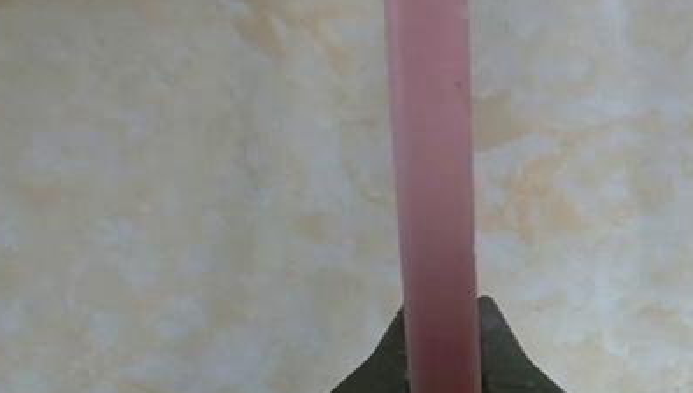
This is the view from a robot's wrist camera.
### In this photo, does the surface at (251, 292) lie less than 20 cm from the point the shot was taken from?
no

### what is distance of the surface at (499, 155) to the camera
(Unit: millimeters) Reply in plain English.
Along the camera's viewing axis, the surface at (499, 155) is 354 mm out.

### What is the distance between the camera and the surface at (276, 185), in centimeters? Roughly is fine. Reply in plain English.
The surface at (276, 185) appears at a camera distance of 37 cm.

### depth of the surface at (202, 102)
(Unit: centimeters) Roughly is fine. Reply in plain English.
The surface at (202, 102) sits 37 cm from the camera.

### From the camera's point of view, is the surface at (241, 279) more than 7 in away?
yes

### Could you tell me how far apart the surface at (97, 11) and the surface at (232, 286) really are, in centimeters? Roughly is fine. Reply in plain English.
The surface at (232, 286) lies at a distance from the surface at (97, 11) of about 14 cm.

